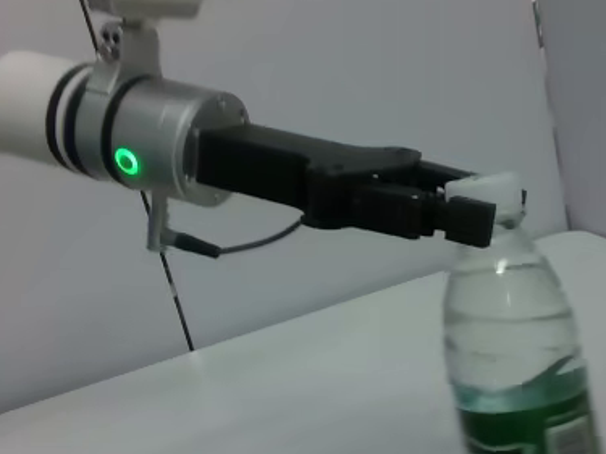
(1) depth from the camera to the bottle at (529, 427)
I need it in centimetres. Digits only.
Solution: 40.9
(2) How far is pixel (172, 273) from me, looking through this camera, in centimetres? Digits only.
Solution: 90.2
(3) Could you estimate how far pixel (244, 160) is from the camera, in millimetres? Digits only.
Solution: 445
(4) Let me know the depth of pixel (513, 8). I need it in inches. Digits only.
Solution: 36.7
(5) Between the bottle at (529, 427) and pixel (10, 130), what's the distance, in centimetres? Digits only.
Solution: 28.1
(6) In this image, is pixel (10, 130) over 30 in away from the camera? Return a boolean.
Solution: False
